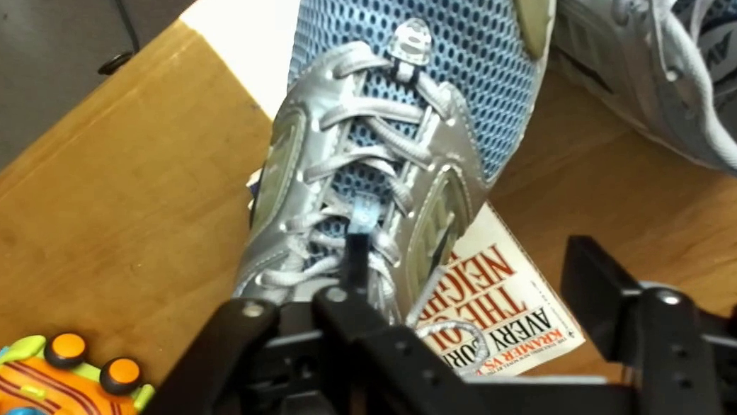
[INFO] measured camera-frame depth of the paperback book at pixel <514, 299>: 28.7 centimetres.
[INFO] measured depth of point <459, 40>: 17.4 centimetres.
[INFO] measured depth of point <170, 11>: 101.1 centimetres.
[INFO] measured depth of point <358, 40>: 17.3 centimetres.
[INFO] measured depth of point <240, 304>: 11.4 centimetres.
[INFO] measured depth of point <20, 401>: 35.9 centimetres.
